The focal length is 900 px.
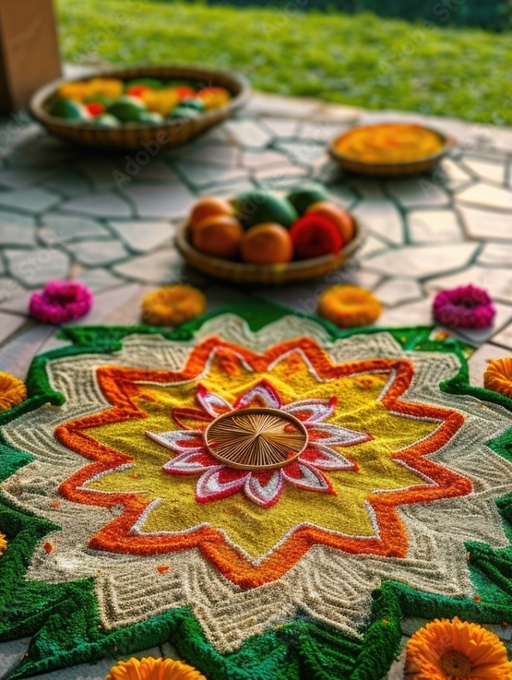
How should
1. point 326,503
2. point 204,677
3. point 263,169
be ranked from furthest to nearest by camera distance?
1. point 263,169
2. point 326,503
3. point 204,677

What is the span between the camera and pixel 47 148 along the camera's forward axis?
5.04m

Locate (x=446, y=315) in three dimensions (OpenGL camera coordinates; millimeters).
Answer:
(712, 93, -3350)

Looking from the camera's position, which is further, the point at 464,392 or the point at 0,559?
the point at 464,392

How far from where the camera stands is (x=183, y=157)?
16.1 feet

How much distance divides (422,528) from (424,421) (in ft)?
1.59

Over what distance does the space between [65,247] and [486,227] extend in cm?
191

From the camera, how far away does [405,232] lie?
160 inches

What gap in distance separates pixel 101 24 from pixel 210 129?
3068 millimetres

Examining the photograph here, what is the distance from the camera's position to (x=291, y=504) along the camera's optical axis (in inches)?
98.1

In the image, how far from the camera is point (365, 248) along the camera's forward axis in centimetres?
395

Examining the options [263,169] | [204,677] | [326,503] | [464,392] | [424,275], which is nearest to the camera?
[204,677]

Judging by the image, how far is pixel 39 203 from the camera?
4424mm

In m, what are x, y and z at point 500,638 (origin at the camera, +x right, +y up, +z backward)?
(0.57, -0.70, -2.12)

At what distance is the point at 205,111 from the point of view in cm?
489

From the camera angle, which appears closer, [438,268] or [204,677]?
[204,677]

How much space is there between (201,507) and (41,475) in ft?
1.62

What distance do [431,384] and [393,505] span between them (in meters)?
0.63

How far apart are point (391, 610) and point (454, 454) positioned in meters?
0.65

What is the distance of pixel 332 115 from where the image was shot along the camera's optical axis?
212 inches

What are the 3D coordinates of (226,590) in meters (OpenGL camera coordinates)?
(-0.07, -0.62, -2.23)

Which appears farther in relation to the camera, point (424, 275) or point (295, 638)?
point (424, 275)

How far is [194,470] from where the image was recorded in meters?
2.61
